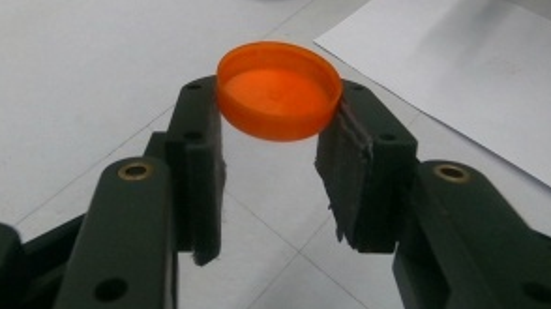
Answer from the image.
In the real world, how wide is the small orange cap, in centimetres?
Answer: 3 centimeters
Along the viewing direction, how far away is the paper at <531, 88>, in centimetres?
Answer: 19 centimeters
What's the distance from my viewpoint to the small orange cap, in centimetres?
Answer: 11 centimeters
